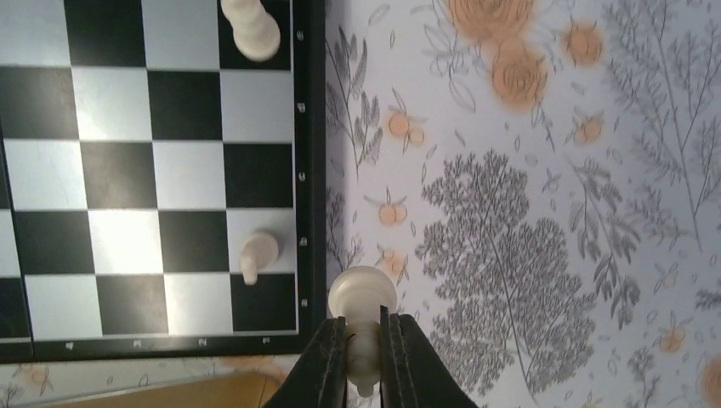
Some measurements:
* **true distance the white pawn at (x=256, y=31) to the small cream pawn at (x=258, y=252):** 9.4 centimetres.
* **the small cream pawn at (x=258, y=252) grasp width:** 1.5 centimetres.
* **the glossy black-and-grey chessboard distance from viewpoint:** 16.7 centimetres.
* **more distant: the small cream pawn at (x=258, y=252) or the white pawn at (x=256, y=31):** The small cream pawn.
